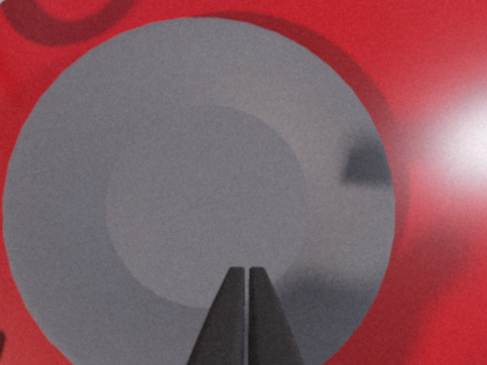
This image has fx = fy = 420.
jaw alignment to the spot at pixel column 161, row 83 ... Left by 0.037 m and up by 0.039 m.
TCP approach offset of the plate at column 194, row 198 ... 0.068 m.
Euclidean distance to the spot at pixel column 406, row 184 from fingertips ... 0.120 m.
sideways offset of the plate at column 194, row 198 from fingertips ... Left by 0.023 m.
